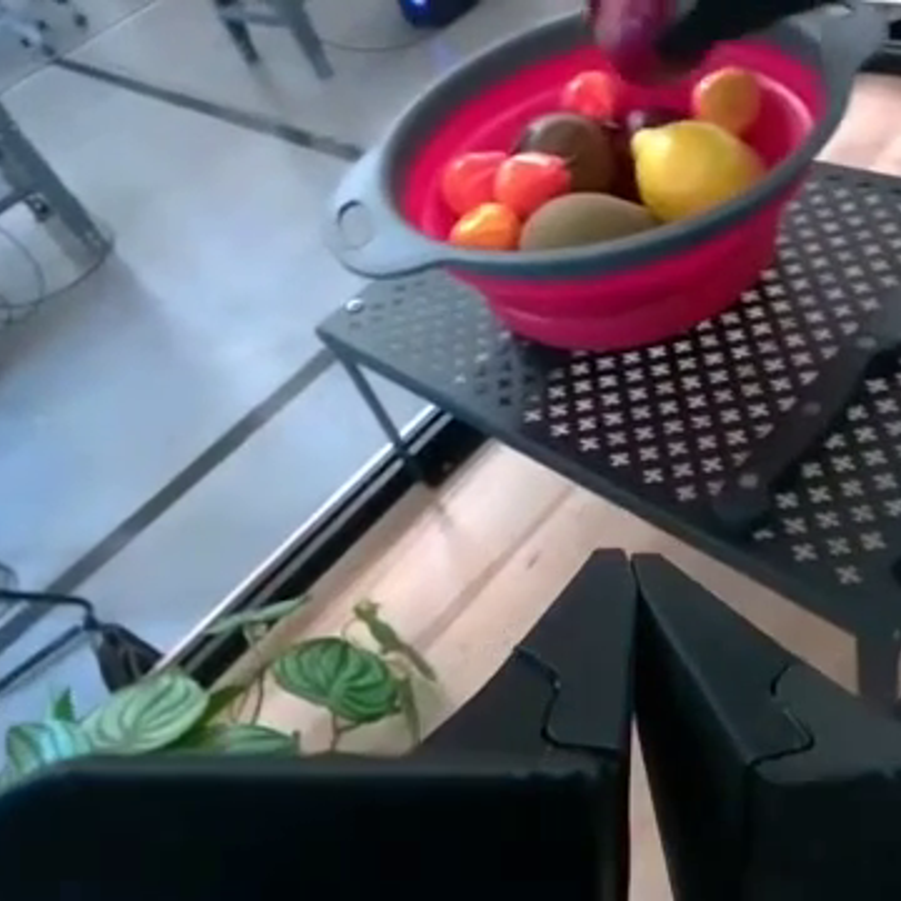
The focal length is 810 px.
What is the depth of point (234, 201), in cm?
284.0
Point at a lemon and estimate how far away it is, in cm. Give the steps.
Location: (699, 166)
Edge pixels: (636, 180), (755, 151)
Apparent size = sqrt((755 - 636)^2 + (180 - 151)^2) = 122 px
True size ≈ 4.7 cm
Depth = focal length * true size / apparent size = 810 * 4.7 / 122 = 31.2 cm
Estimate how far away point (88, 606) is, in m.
1.661
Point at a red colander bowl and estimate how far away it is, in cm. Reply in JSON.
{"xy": [609, 296], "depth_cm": 30.5}
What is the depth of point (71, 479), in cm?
206.6
